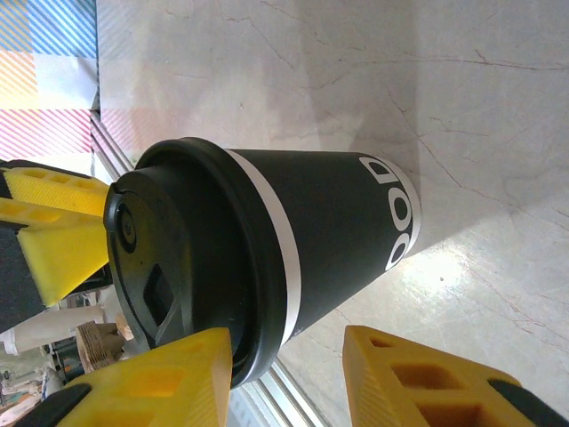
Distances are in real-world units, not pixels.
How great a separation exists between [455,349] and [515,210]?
0.076 metres

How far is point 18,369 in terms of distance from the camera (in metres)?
2.788

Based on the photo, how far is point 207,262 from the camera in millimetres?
89

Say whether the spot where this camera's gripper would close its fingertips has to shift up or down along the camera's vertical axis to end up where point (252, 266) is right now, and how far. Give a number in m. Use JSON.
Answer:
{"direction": "up", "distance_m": 0.022}

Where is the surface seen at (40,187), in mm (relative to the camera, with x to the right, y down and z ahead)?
(-121, -14, 174)

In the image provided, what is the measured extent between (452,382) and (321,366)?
0.207 meters

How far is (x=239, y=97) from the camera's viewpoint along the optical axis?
27.0 cm

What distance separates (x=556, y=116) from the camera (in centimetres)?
12.5

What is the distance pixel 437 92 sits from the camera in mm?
156

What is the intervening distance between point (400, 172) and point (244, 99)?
144mm

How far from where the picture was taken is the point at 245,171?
10.2cm

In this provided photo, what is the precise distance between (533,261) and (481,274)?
0.022 m

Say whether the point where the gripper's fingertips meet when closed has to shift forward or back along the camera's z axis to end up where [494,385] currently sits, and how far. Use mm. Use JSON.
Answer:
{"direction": "back", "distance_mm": 32}

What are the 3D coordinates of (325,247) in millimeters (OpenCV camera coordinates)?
(14, 10, 110)

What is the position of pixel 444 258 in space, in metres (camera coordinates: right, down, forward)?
(0.079, 0.021, 0.168)

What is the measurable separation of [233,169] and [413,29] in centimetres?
11.9

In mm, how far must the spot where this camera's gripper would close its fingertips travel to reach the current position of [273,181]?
48

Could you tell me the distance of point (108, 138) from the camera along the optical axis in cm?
55.7

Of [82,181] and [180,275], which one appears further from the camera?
[82,181]

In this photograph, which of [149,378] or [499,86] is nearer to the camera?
[149,378]

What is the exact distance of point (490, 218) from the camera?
0.149 m

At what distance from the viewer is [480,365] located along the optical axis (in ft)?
0.222

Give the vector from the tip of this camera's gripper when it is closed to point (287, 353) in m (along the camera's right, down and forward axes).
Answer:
(0.004, 0.079, 0.193)

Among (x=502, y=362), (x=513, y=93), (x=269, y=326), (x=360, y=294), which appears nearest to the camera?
(x=269, y=326)

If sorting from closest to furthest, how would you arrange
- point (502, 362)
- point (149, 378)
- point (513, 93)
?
point (149, 378), point (513, 93), point (502, 362)

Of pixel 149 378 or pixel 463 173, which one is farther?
pixel 463 173

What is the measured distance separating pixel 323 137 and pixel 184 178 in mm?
130
